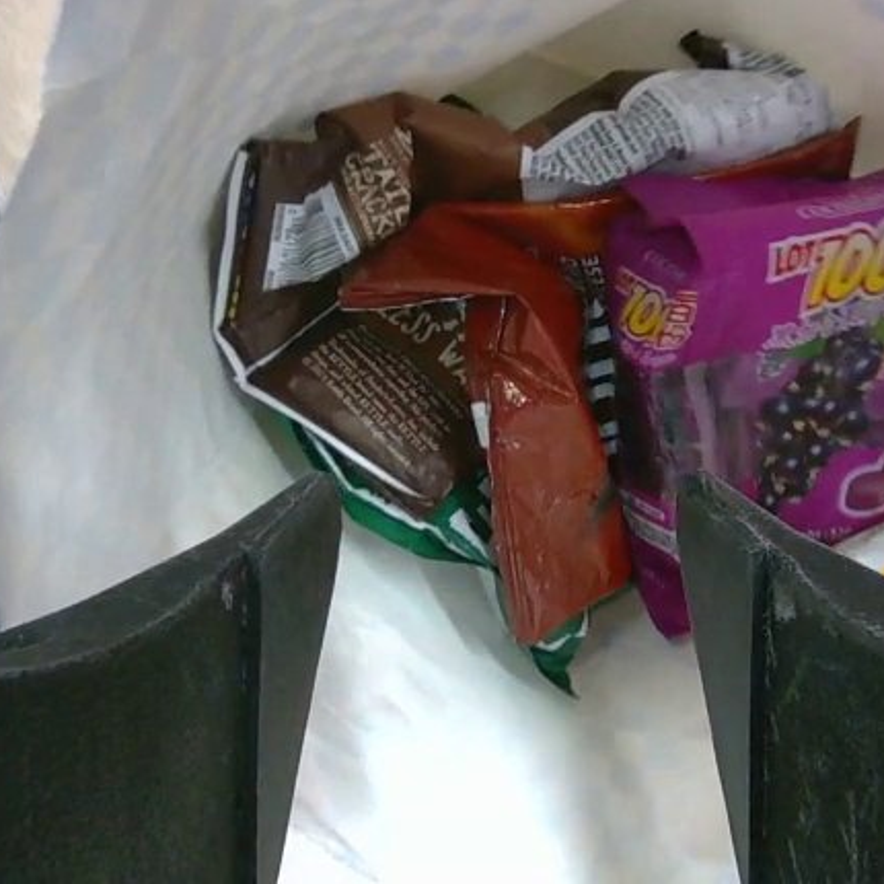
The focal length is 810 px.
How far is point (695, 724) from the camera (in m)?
0.30
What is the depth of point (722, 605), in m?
0.12
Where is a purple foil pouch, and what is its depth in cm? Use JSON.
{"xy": [784, 313], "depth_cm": 28.2}
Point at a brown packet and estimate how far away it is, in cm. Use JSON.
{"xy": [562, 539], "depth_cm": 29.5}
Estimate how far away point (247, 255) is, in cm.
26.8
